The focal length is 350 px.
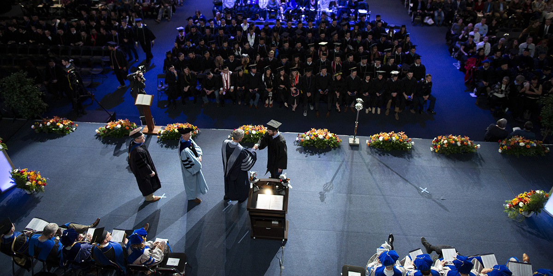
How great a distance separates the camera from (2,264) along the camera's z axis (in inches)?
214

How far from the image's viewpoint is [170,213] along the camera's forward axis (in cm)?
628

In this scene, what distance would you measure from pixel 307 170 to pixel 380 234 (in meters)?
2.04

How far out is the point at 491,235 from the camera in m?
5.83

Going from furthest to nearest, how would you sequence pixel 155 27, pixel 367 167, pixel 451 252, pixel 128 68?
pixel 155 27 → pixel 128 68 → pixel 367 167 → pixel 451 252

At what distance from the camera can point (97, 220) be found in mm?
5793

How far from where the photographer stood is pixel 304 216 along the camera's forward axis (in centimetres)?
618

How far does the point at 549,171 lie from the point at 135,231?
796 cm

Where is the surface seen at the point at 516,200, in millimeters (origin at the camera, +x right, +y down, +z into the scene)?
(4226, 1098, 6145)

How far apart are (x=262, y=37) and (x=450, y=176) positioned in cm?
794

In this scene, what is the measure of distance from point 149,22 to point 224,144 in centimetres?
1261

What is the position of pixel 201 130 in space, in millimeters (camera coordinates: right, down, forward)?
(-1856, -176, 8609)

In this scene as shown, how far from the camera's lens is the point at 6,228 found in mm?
4926

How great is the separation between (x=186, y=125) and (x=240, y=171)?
2224 mm

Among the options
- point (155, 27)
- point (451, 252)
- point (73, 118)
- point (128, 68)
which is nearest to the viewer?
point (451, 252)

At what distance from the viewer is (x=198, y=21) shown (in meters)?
13.7

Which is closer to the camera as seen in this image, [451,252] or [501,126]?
[451,252]

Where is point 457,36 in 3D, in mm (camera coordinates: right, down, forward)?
(6777, -3807, 13094)

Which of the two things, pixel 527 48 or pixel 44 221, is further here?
pixel 527 48

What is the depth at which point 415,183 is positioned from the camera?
6.94 m

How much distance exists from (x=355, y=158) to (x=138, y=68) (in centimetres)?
879

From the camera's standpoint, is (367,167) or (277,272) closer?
(277,272)

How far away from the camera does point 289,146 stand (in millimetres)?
8039
